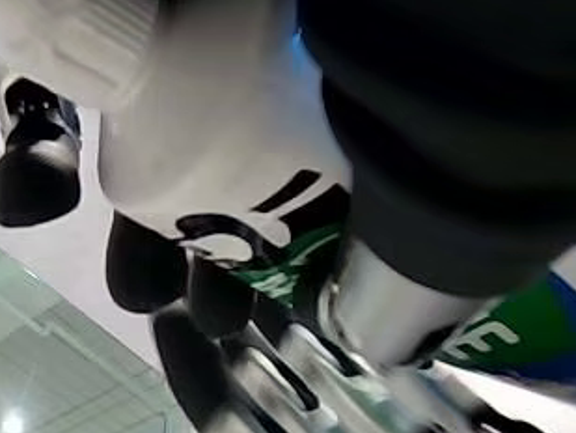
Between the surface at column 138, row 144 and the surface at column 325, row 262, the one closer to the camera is the surface at column 138, row 144.
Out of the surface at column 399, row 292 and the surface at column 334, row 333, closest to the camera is the surface at column 399, row 292.
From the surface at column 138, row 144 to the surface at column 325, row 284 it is 1.9 inches.
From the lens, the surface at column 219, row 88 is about 2.9 inches away.
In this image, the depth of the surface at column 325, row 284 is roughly 4.4 inches.
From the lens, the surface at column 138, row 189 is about 3.3 inches away.
